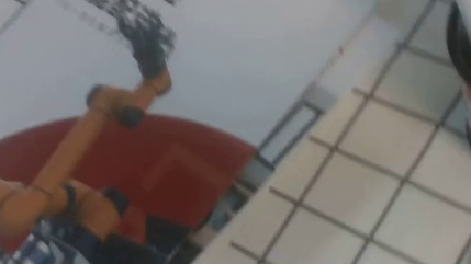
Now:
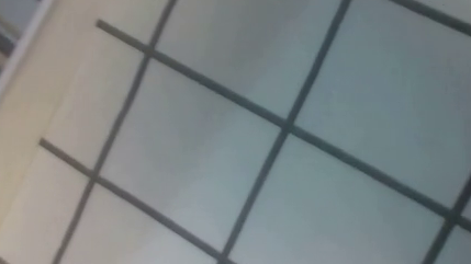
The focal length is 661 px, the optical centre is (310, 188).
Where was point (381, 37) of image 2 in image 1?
[415, 200]
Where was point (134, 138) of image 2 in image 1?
[284, 243]
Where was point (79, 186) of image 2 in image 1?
out of view
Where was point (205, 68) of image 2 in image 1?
[326, 211]
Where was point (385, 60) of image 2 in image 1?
[417, 210]
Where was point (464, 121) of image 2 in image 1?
[454, 237]
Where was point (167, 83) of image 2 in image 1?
[305, 218]
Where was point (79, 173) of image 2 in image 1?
[250, 261]
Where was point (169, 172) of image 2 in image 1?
[303, 260]
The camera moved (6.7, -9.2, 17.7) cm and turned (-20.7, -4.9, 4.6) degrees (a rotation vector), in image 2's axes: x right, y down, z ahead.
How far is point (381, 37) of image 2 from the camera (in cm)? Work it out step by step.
In image 1: (415, 200)
Lens distortion: small
Without the rotation = (415, 200) rotated by (20.7, 4.9, -4.6) degrees = (474, -62)
Disparity in y = -62 - 37 = -99 px
Pixels from centre = -62 - 188 = -250 px
Depth = (focal length * move down - pixels from centre * move ahead) / disparity = (661 * (-9.2) - (-250) * 17.7) / (-99) = (-6081.2 - (-4425)) / (-99) = -1656.2 / (-99) = 16.7 cm
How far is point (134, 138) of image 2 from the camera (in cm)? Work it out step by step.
In image 1: (284, 243)
Lens distortion: small
Without the rotation = (284, 243) rotated by (20.7, 4.9, -4.6) degrees = (336, -1)
Disparity in x = 336 - 134 = 202 px
Pixels from centre = 336 - 310 = 26 px
Depth = (focal length * move right - pixels from centre * move ahead) / disparity = (661 * 6.7 - 26 * 17.7) / 202 = (4428.7 - 460.2) / 202 = 3968.5 / 202 = 19.6 cm
